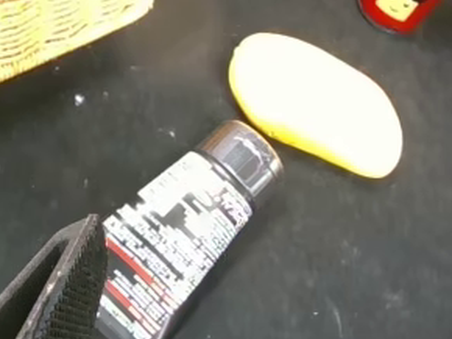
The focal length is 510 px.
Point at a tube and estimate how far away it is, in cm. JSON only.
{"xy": [172, 230], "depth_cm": 25.7}
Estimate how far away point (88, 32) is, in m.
0.297
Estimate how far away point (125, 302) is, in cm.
25.6
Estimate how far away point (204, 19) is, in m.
0.338
